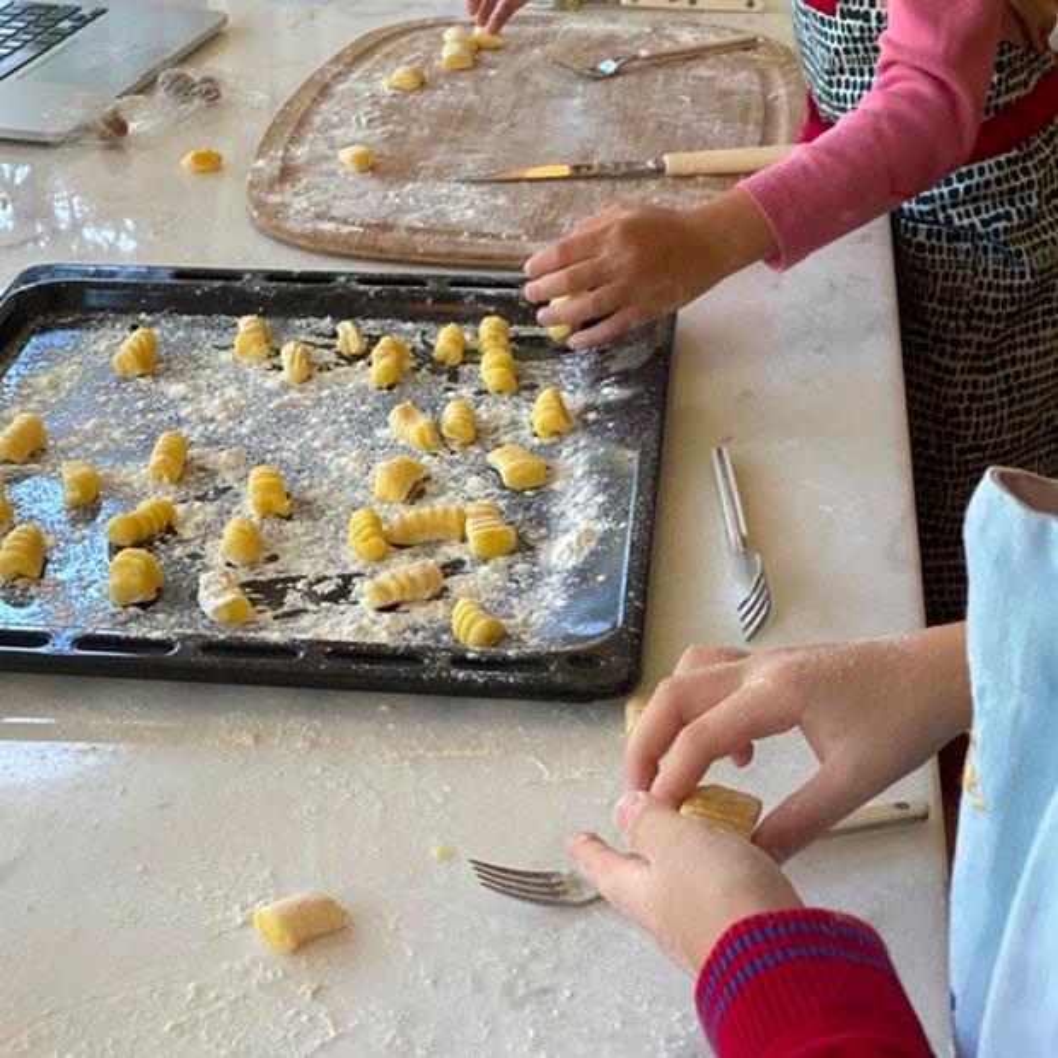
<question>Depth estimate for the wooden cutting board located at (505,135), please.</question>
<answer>1.68 metres.</answer>
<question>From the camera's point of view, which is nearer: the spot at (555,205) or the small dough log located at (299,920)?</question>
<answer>The small dough log located at (299,920).</answer>
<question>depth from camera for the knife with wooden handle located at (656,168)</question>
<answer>1.59 metres.</answer>
